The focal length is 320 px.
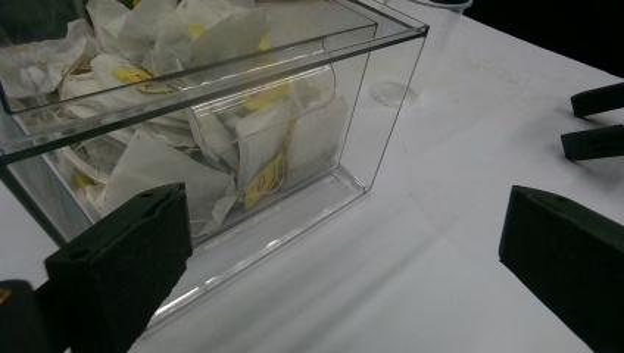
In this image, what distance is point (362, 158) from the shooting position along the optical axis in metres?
0.203

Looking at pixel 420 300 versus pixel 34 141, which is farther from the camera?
pixel 420 300

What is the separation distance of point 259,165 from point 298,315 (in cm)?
7.8

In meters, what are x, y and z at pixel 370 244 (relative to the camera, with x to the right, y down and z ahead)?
(0.035, 0.042, 0.195)

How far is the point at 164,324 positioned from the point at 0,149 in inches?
4.46

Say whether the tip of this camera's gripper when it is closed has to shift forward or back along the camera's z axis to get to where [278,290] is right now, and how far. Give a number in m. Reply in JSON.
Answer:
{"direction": "forward", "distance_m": 0.055}

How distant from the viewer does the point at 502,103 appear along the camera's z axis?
33.4 centimetres

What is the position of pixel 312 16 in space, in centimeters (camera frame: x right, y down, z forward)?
(0.0, -9.5, 18.9)

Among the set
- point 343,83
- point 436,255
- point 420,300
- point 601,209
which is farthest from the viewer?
point 601,209

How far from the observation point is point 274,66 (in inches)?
4.09

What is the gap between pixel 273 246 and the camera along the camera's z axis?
0.186 meters

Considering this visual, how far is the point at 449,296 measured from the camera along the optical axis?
17.8 centimetres

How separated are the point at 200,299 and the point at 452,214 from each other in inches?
6.63

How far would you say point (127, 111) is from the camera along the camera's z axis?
0.262ft

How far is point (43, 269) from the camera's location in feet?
0.527

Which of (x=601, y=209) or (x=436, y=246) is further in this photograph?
(x=601, y=209)

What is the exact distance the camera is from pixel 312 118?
6.11 inches

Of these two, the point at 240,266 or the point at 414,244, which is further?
the point at 414,244

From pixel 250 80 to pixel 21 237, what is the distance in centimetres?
16.9

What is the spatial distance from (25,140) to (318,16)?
159 millimetres

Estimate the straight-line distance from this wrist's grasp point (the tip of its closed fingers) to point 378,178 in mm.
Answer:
128

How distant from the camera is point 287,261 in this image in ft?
0.593

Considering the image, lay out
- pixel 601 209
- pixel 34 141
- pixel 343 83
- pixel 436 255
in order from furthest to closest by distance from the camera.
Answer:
pixel 601 209 → pixel 436 255 → pixel 343 83 → pixel 34 141

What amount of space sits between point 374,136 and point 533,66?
35.8 centimetres

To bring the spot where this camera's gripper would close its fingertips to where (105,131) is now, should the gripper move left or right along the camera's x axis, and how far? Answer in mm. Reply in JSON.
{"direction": "left", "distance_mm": 60}

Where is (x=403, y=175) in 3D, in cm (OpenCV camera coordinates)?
(6.9, -0.1, 24.0)

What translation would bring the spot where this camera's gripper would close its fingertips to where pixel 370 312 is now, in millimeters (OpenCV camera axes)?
(21, 63, 53)
